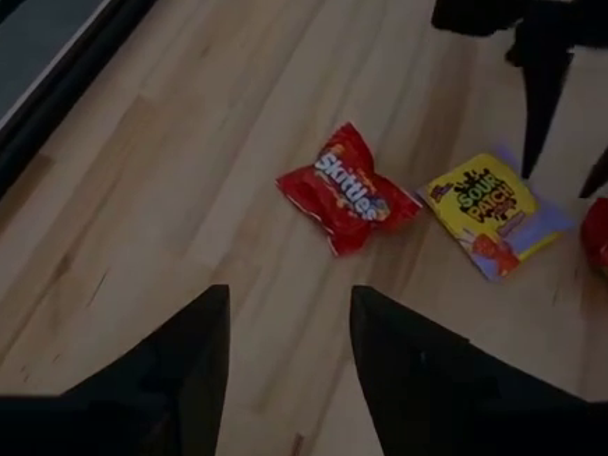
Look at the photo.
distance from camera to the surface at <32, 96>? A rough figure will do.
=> I'd say 30 centimetres.
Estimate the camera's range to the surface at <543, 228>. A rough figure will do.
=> 33 centimetres from the camera.
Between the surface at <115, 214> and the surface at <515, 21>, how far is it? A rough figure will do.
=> It's about 26 centimetres.
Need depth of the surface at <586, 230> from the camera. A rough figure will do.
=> Roughly 33 centimetres from the viewpoint.
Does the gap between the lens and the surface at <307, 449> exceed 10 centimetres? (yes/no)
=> Yes
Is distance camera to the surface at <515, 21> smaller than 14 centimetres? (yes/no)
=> No
